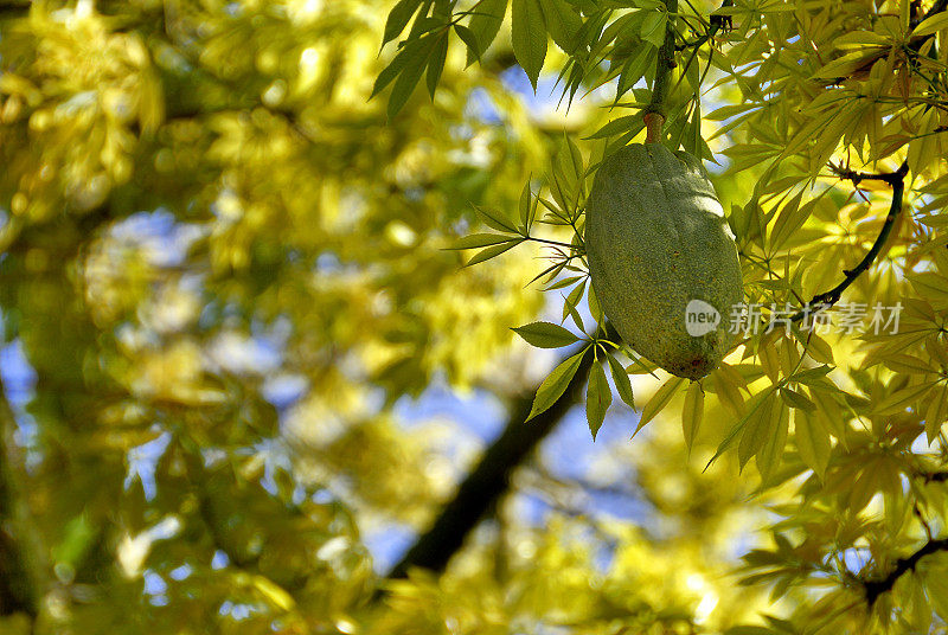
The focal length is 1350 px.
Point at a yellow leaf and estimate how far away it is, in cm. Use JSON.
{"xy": [903, 398], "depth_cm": 113.7}
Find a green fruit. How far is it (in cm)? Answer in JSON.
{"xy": [664, 257], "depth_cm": 92.2}
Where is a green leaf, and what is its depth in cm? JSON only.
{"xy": [409, 74], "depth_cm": 104.7}
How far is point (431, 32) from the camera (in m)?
1.040
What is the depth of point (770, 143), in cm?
114.0
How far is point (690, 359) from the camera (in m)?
0.929
